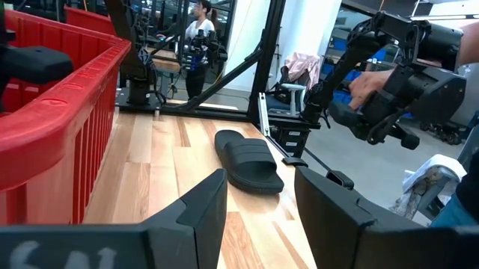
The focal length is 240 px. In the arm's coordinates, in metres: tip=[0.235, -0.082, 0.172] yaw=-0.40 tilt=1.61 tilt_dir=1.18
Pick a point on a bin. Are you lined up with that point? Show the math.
Bin: pixel (55, 128)
Spot straight below the gripper: below the picture
Offset right in the picture ~ -0.079 m
Offset up in the picture ~ -0.018 m (as if seen from straight overhead; perspective puts the point's pixel above the landing spot)
Picture right, in the arm's axes = (cos(yaw), sin(yaw)) = (cos(-0.40), sin(-0.40)) = (0.921, -0.389)
Picture up, in the arm's axes = (-sin(yaw), cos(yaw)) = (0.389, 0.921)
Move = offset right * picture right + offset up * picture up = -0.079 * (0.921, -0.389) + (-0.018) * (0.389, 0.921) = (-0.080, 0.014) m
Goal = tip + move = (0.235, -0.082) + (-0.080, 0.014) = (0.155, -0.068) m
Distance to move = sqrt((-0.080)**2 + 0.014**2) = 0.081 m
Lined up (within 0.02 m)? 0.081 >= 0.02, so no
